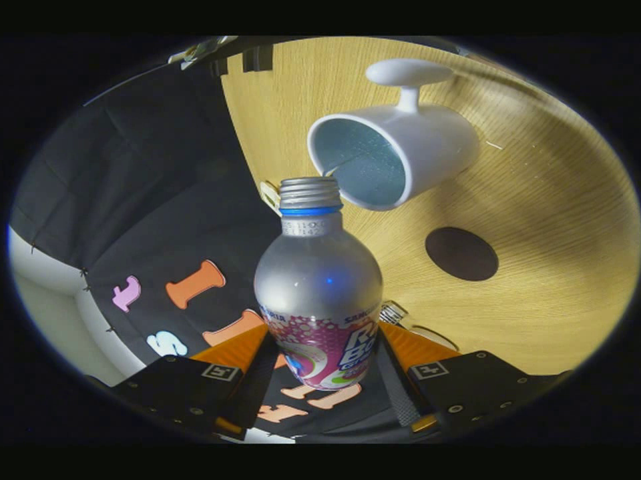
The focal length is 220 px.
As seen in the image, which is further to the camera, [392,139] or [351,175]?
[351,175]

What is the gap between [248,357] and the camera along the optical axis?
0.086 meters

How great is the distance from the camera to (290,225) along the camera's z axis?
0.092 m

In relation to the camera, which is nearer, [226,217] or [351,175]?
[351,175]

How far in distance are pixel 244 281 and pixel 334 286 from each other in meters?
0.585

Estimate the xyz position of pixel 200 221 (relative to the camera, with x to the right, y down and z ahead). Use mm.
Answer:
(-366, -70, 598)

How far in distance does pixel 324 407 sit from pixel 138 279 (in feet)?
2.675

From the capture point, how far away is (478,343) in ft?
0.733

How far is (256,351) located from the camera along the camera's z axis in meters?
0.093

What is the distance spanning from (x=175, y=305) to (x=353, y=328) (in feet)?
2.198

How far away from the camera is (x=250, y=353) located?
0.294 ft

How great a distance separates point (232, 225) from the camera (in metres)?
0.624

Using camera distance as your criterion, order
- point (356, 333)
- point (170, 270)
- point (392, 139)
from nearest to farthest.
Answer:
point (392, 139) → point (356, 333) → point (170, 270)

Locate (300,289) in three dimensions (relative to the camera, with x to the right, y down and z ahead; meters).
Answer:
(-0.008, 0.023, 0.084)

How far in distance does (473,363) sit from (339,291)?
2.80 inches

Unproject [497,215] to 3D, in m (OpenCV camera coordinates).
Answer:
(0.122, -0.022, 0.114)

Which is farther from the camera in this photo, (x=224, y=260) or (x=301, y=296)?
(x=224, y=260)

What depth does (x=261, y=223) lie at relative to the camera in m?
0.646

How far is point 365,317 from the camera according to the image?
9.4 cm

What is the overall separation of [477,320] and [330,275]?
0.243m

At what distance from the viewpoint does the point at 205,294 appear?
1.874 ft

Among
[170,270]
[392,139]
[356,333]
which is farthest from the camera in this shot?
[170,270]
